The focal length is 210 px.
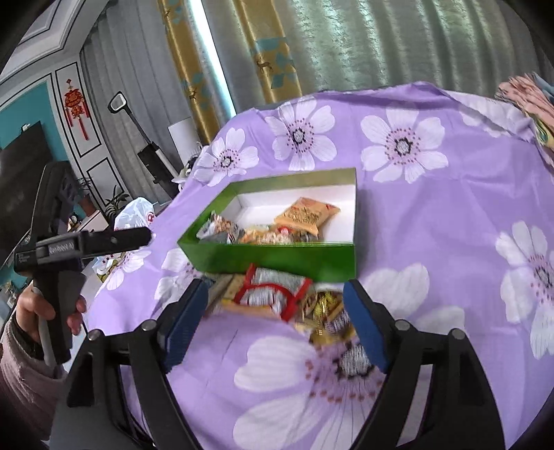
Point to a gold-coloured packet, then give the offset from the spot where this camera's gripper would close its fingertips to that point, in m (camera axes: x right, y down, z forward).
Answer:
(325,312), offset (0.043, 0.042, 0.051)

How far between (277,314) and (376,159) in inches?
17.64

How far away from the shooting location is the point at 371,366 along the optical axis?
0.159m

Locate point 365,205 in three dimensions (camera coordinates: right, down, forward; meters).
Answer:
(0.163, -0.039, 0.372)

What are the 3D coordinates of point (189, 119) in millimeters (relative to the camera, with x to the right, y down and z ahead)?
(-538, -645, 1088)

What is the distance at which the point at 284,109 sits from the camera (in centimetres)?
57.1

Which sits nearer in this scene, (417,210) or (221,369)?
(221,369)

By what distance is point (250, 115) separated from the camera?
0.666m

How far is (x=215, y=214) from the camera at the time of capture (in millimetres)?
391

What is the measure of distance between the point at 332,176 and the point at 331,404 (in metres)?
0.352

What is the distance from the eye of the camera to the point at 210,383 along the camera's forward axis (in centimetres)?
18.2

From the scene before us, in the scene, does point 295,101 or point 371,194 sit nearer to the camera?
point 371,194

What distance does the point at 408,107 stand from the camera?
1.314 feet

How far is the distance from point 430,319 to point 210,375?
0.836ft

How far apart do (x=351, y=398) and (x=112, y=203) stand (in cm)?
262.4

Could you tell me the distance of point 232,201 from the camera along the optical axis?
46.1 centimetres

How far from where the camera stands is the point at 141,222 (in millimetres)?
809

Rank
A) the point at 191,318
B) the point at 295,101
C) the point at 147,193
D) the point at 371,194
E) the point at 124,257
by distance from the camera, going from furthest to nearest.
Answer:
the point at 147,193 > the point at 295,101 > the point at 124,257 > the point at 371,194 > the point at 191,318
